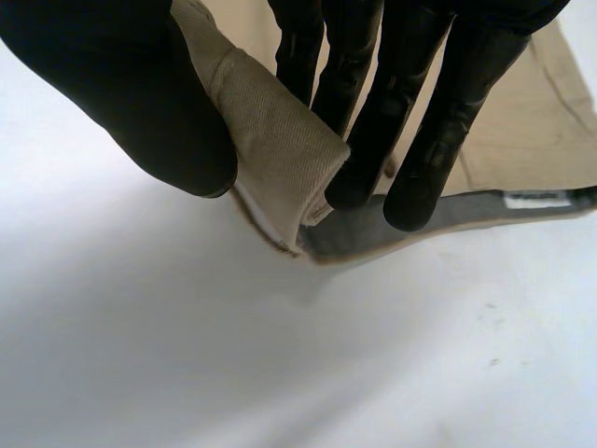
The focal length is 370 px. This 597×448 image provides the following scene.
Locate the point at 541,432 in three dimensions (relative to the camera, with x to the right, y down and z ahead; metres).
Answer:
(0.149, 0.128, 0.221)

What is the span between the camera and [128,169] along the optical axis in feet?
0.61

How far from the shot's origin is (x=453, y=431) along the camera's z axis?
20.1 centimetres

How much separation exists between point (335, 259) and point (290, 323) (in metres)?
0.04

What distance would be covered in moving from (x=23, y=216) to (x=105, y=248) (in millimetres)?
38

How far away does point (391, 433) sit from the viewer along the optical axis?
7.43 inches

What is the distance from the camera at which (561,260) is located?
272 mm

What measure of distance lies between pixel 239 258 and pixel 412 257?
0.354 feet

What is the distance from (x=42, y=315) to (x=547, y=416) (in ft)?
0.93

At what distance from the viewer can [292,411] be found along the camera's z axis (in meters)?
0.18

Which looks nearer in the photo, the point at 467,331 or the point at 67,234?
the point at 67,234

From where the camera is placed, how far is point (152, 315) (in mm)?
169

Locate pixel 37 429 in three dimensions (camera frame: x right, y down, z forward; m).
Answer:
(-0.103, 0.083, 0.145)

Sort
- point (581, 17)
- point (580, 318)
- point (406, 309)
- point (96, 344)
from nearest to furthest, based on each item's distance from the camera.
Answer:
point (96, 344) → point (406, 309) → point (580, 318) → point (581, 17)

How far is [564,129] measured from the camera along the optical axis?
29.2 centimetres

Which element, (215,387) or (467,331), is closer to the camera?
(215,387)

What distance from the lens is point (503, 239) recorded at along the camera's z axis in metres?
0.26

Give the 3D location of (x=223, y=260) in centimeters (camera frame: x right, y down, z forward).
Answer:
(-3.7, 2.0, 18.8)

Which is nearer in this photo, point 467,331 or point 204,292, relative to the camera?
point 204,292

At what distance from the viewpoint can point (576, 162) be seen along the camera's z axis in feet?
0.95

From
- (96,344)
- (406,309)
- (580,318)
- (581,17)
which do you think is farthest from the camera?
(581,17)

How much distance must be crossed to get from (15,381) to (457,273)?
0.24 metres

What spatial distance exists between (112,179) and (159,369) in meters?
0.09
